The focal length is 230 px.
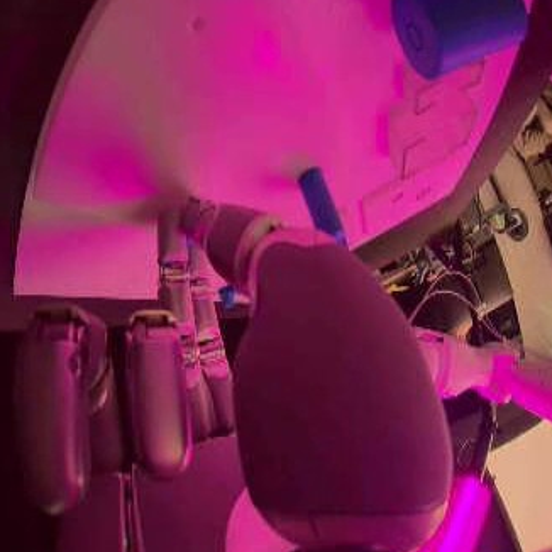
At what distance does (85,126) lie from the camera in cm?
6.1

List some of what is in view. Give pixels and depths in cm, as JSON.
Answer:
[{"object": "small blue peg", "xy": [320, 204], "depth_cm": 12.7}]

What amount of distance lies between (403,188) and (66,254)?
0.29m

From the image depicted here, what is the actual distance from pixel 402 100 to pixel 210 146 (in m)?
0.12

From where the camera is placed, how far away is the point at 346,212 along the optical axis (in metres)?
0.23

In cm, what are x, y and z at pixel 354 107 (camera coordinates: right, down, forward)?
(4.6, -7.7, 11.5)

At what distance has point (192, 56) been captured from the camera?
65mm

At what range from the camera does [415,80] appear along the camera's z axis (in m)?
0.10

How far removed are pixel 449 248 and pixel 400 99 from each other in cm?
70.5

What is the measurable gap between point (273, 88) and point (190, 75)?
37mm

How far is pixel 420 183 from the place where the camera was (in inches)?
8.68

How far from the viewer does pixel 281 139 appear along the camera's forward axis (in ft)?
0.39

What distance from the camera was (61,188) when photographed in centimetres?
7.4

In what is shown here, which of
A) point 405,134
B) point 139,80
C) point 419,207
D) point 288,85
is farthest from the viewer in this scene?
point 419,207

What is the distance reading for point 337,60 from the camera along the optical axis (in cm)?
8.7

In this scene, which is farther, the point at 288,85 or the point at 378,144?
the point at 378,144

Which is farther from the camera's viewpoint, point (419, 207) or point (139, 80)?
point (419, 207)

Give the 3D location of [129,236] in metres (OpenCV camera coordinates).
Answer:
(-0.093, -0.022, 0.126)
